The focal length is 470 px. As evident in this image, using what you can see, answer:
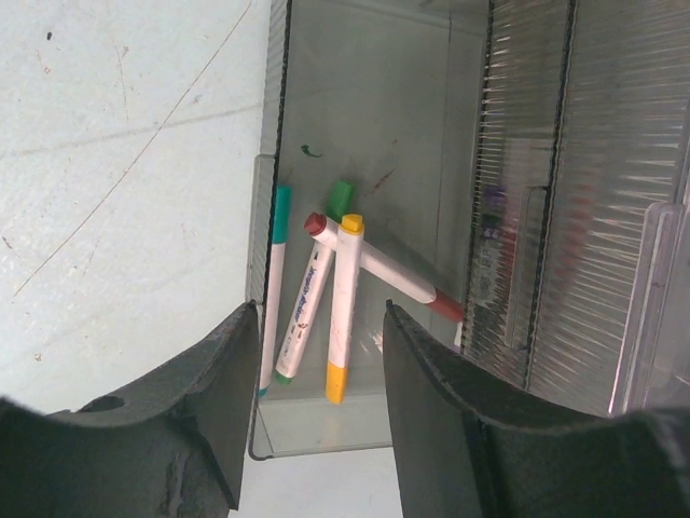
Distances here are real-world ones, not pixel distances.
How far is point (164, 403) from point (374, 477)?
0.29 m

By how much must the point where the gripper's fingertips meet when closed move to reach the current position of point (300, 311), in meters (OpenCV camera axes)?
(-0.018, 0.013, 0.115)

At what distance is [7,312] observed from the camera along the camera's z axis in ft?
0.75

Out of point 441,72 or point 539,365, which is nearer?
point 539,365

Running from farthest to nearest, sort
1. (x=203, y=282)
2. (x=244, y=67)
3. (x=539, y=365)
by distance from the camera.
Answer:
(x=203, y=282) → (x=244, y=67) → (x=539, y=365)

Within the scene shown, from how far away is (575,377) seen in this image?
6.72 inches

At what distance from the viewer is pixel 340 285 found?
245 mm

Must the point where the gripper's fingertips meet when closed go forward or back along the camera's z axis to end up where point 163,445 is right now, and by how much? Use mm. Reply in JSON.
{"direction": "back", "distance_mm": 92}

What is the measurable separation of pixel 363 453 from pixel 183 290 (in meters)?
0.17

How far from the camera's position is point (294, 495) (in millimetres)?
313

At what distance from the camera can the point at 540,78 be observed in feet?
0.60

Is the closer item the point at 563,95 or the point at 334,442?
the point at 563,95

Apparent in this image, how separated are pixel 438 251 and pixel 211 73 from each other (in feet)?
0.55

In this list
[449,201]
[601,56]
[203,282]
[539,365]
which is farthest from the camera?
[449,201]

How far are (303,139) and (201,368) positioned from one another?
18.6 centimetres

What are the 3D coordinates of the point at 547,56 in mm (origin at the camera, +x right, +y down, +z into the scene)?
(77, -77, 179)

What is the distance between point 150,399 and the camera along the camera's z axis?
7.4 centimetres

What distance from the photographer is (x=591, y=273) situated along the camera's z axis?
161mm

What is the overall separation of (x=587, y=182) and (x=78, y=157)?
22.5 centimetres

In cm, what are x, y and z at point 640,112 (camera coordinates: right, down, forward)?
(8.9, -4.4, 14.3)

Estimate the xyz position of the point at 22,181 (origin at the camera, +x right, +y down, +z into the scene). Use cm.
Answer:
(-15.7, -3.7, 21.7)

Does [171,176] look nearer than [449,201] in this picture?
Yes

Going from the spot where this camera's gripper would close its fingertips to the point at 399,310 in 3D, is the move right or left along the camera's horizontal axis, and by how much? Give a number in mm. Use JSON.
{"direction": "right", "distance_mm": 24}

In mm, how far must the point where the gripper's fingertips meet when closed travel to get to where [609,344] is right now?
94

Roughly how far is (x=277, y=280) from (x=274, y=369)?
59 mm

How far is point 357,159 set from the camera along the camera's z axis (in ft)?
0.88

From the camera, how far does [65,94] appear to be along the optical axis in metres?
0.21
